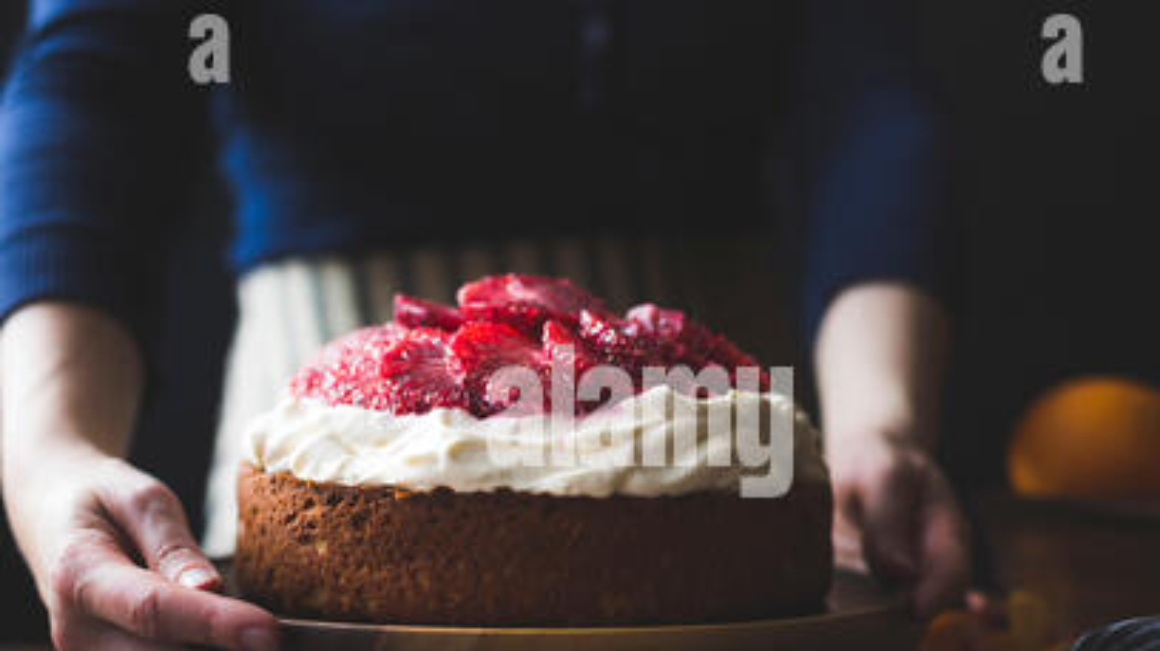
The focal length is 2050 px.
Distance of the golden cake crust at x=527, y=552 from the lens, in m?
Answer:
Seen from the camera, the golden cake crust at x=527, y=552 lies at a depth of 0.814 metres.
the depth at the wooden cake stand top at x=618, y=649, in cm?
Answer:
Along the camera's viewing axis, the wooden cake stand top at x=618, y=649 is 76.6 centimetres out.
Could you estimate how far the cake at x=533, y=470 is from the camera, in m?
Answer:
From the viewpoint of this photo, the cake at x=533, y=470 is 0.813 metres away.
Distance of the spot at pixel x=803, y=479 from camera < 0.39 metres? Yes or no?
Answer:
no
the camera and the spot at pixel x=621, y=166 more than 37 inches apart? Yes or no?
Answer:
yes
